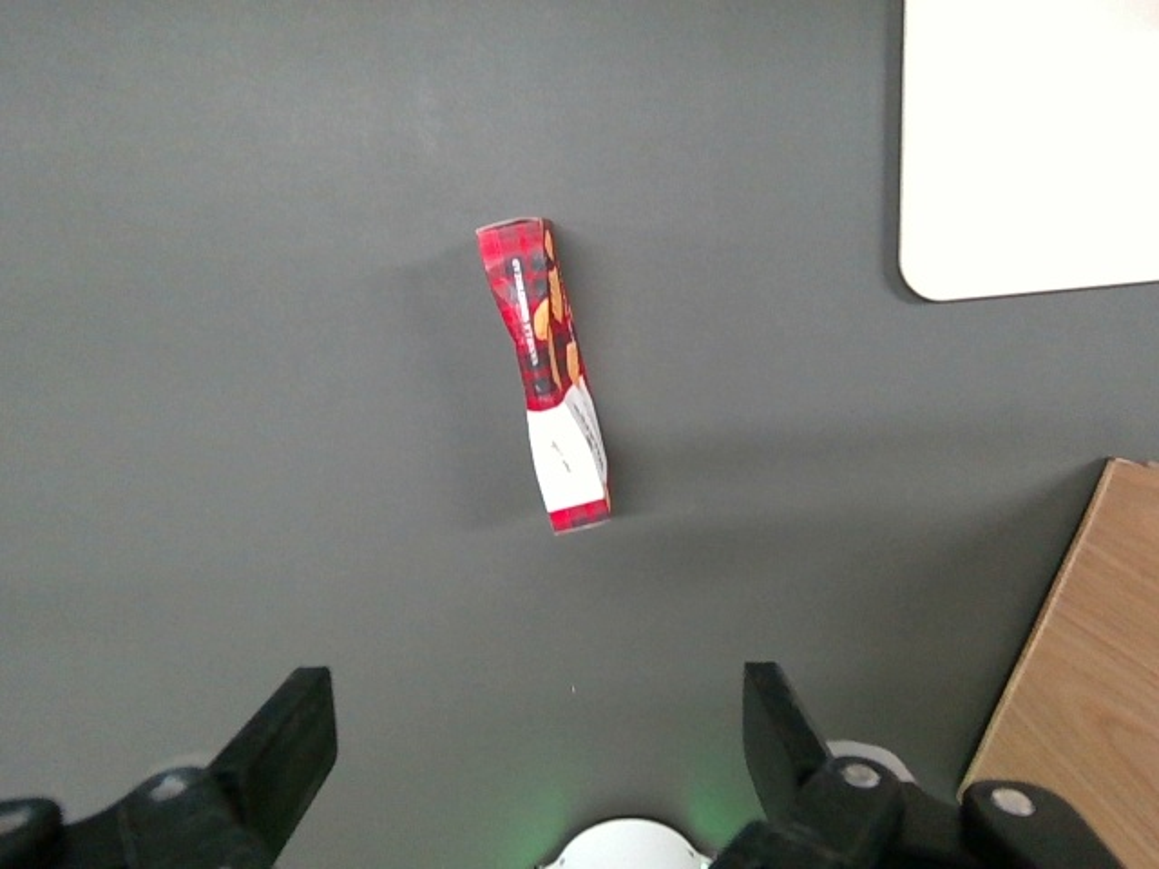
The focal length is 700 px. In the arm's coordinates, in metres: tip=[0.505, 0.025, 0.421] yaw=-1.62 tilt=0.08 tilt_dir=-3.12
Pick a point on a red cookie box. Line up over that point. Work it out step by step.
Red cookie box: at (549, 379)
Spot straight below the gripper: (561, 402)
Gap right in the picture ≈ -0.008 m
Gap up in the picture ≈ 0.018 m
Picture right, in the arm's axes = (cos(yaw), sin(yaw)) = (cos(-1.62), sin(-1.62)) = (-0.049, -0.999)
Picture up, in the arm's axes = (-sin(yaw), cos(yaw)) = (0.999, -0.049)
Move = gap right × picture right + gap up × picture up = -0.008 × (-0.049, -0.999) + 0.018 × (0.999, -0.049) = (0.018, 0.007) m
Goal = tip + move = (0.505, 0.025) + (0.018, 0.007) = (0.523, 0.032) m
Distance to move = √(0.018² + 0.007²) = 0.019 m
Lined up before moving (within 0.02 m)? 0.019 < 0.02, so yes
